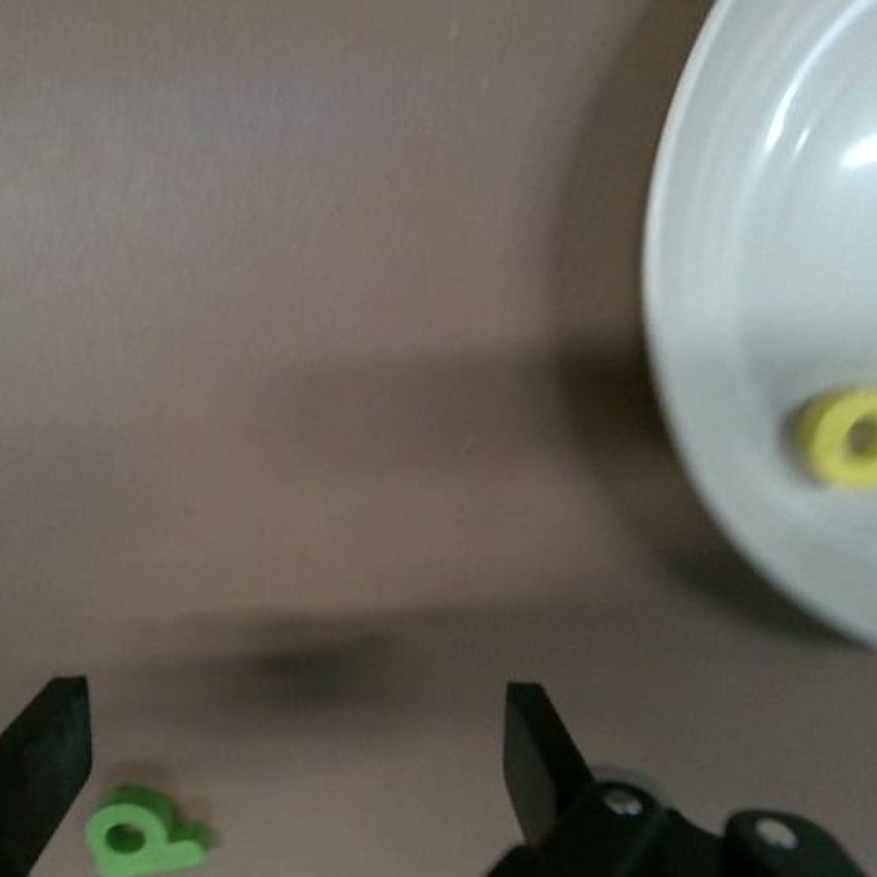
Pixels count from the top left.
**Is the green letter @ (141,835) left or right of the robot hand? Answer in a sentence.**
To center on the green letter @ (141,835), the arm must translate left.

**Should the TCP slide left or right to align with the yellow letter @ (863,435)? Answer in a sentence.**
To line up with the yellow letter @ (863,435), the gripper must shift right.

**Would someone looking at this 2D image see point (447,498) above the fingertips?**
Yes.

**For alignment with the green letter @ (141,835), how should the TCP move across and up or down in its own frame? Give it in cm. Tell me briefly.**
Go 5.1 cm left and 6.3 cm down.

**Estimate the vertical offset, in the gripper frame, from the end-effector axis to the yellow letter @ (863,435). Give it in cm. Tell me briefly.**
Go 6.0 cm up.

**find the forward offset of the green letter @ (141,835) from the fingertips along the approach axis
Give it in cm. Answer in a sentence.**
To be level with the green letter @ (141,835), the gripper must still advance 3.9 cm.

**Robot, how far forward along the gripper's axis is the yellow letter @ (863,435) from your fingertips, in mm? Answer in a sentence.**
Ignoring sideways offset, the yellow letter @ (863,435) is ahead of the fingertips along the gripper's pointing direction by 14 mm.

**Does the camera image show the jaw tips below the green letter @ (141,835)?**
No.

